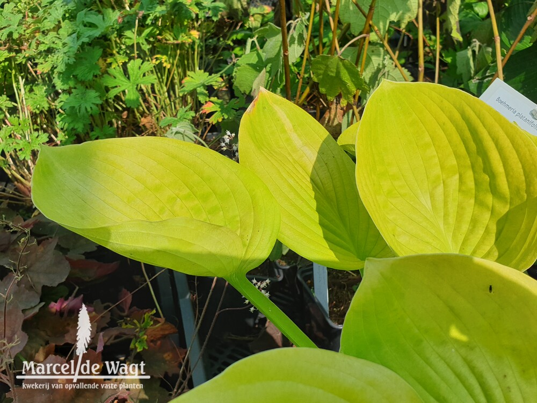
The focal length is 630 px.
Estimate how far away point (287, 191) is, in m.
0.447
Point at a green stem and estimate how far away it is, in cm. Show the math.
Pixel: (270, 311)
Endpoints: (232, 274), (316, 346)
Span in the image = sqrt((316 - 232)^2 + (346 - 274)^2) = 111 px
True span ≈ 7.5 cm
Depth = focal length * true span / span in the image = 630 * 7.5 / 111 = 42.6 cm
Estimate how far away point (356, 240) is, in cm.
44.8
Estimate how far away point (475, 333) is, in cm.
34.4
